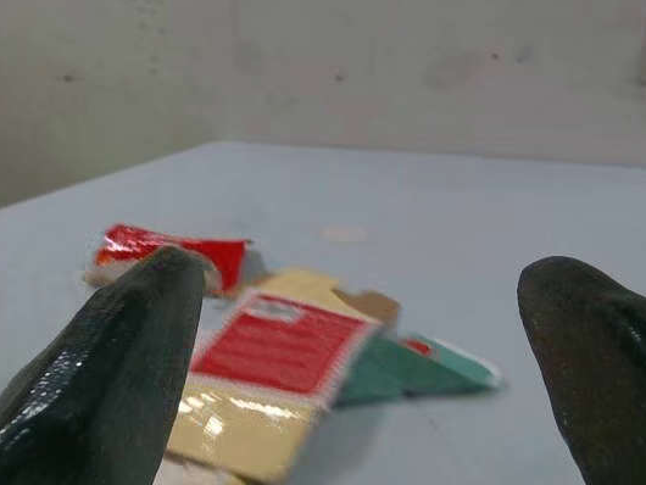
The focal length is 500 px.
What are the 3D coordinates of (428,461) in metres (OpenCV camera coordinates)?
(0.046, 0.096, 0.217)

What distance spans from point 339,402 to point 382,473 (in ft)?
0.161

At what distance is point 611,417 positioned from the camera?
72 millimetres

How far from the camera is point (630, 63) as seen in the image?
818 millimetres

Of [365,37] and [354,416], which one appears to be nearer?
[354,416]

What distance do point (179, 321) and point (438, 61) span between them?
83.9 centimetres

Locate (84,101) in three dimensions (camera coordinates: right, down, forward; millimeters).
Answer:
(-491, -290, 1013)

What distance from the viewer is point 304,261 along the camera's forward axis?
1.359 feet

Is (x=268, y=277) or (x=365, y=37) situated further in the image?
(x=365, y=37)

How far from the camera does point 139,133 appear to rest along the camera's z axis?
99.6 centimetres

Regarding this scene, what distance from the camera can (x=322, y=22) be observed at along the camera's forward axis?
2.764 feet

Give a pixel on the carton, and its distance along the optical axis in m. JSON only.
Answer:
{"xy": [269, 355], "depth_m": 0.258}

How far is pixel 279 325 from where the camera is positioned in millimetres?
283

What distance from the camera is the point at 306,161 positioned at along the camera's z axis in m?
0.813

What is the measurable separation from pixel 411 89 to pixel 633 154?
0.391 meters

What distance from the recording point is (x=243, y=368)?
0.822 feet

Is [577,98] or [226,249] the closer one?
[226,249]

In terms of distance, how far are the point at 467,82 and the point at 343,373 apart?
719 mm
